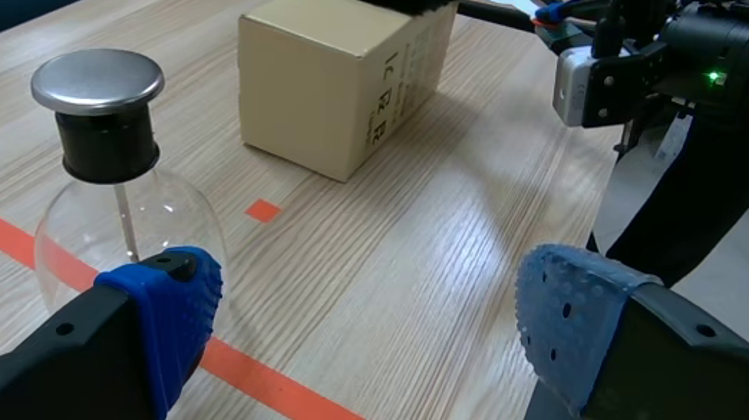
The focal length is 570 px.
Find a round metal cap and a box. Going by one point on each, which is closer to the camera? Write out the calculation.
Round metal cap: at (85, 82), depth ≈ 21.3 cm
Box: at (337, 68), depth ≈ 36.8 cm
Compare the depths: 21.3 < 36.8
Answer: round metal cap
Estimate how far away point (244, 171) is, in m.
0.427
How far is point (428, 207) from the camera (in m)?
0.409
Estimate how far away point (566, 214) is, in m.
0.411
